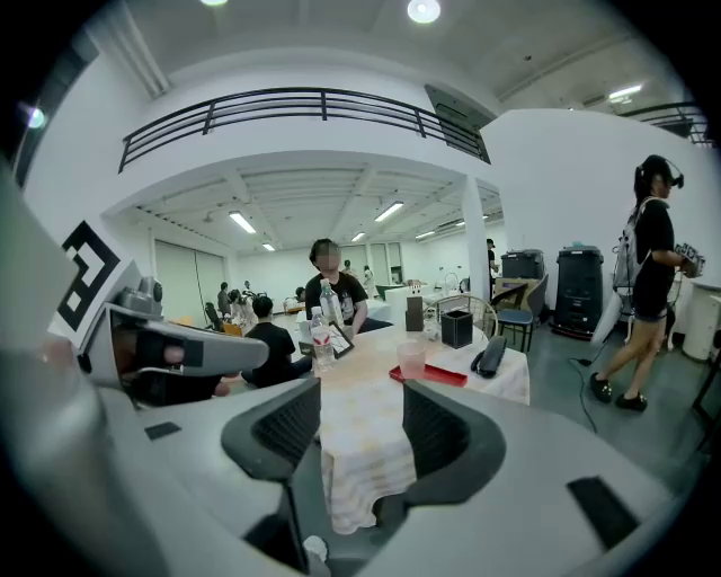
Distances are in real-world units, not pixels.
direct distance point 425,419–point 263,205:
3.7 m
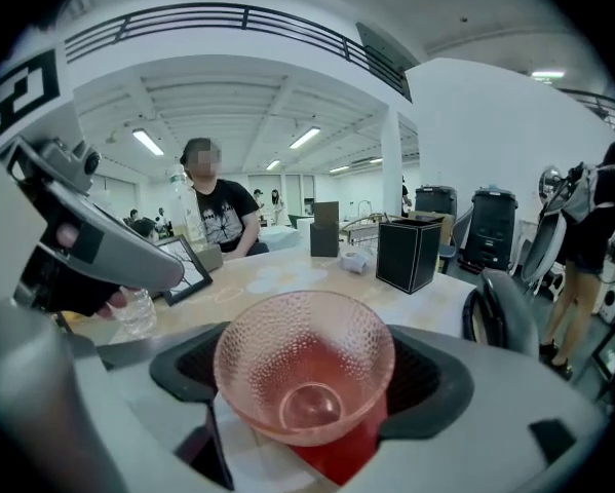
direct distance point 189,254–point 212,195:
0.5 m
